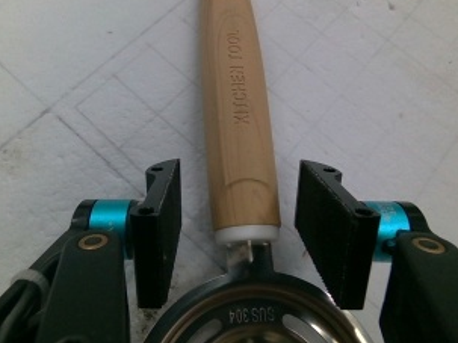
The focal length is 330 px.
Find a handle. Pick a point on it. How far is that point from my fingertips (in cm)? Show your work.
Where the fingertips would meet: pixel (236, 192), depth ≈ 11.4 cm
Handle: pixel (242, 179), depth ≈ 10.0 cm
Forward = object depth - fingertip depth = 10.0 - 11.4 = -1.4 cm
Right of the fingertips ≈ 0.1 cm
Down from the fingertips ≈ -0.5 cm
Total distance = √(forward² + right² + down²) = √((-1.4)² + 0.1² + (-0.5)²) = 1.5 cm
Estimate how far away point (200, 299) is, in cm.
8.2
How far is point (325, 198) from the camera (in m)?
0.079
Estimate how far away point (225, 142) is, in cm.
10.5
